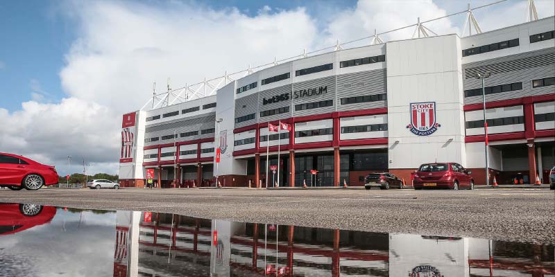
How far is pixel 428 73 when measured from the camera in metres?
45.5

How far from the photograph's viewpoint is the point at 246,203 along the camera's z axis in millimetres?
7930

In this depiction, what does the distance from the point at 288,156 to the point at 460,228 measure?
56.6 meters

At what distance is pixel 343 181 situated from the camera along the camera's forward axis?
5400 cm

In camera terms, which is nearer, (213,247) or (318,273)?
(318,273)

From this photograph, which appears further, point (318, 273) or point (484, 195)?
point (484, 195)

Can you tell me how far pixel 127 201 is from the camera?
26.6 feet

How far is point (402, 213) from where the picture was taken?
528 cm

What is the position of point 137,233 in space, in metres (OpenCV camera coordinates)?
(-1.00, 0.68, 2.79)

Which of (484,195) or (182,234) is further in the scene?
(484,195)

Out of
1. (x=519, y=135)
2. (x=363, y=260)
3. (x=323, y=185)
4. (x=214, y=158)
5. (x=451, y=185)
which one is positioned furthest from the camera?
(x=214, y=158)

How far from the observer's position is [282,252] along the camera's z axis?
206 centimetres

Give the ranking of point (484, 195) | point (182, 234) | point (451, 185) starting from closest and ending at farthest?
point (182, 234), point (484, 195), point (451, 185)

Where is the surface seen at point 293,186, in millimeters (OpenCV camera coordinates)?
(2102, 6492, 52562)

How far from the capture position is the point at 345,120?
49500 millimetres

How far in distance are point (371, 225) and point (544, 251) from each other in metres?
1.80

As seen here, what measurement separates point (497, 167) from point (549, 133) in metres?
7.54

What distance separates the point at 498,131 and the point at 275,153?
2793 centimetres

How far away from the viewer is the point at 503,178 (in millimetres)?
46469

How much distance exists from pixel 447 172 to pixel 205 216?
18.9 metres

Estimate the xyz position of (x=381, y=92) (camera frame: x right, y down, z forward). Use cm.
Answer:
(1272, -562, 4756)

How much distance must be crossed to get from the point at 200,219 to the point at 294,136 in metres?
49.8

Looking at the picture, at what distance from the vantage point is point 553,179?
18.0m
